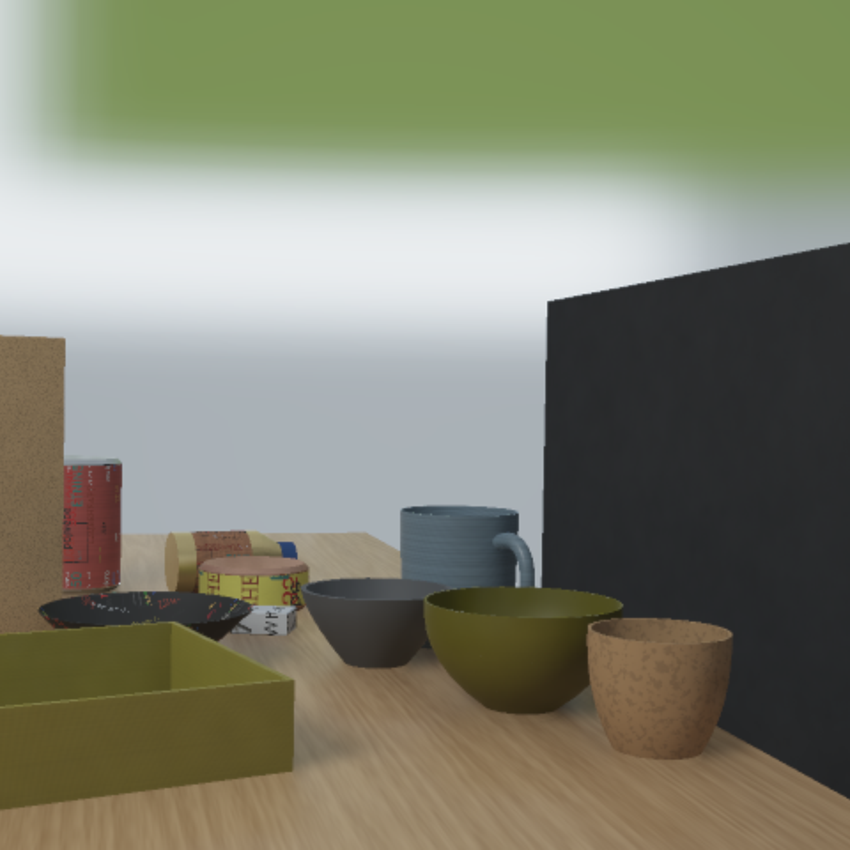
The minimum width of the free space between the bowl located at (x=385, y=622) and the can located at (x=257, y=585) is 135 mm.
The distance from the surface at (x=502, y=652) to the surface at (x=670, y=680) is 97 mm.
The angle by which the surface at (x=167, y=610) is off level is 44°.
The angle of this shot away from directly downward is 89°.
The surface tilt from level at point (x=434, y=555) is 88°.
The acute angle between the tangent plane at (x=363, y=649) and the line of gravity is 37°.
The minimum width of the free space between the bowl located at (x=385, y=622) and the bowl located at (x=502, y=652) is 35 mm.
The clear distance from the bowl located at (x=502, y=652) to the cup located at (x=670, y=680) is 12 mm.
